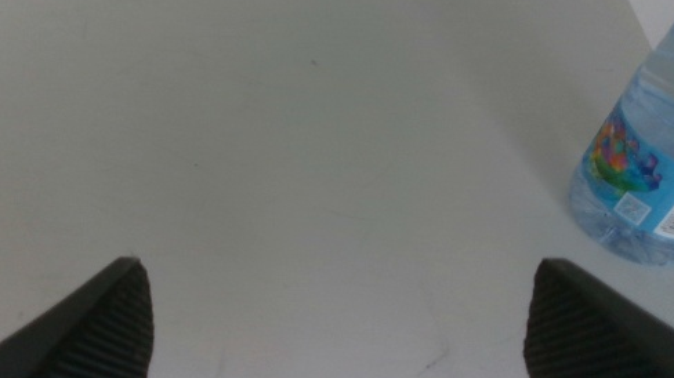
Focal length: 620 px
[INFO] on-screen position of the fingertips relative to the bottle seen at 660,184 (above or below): Below
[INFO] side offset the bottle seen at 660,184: Right 13cm
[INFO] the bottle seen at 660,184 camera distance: 25cm
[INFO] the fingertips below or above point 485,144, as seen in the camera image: Below
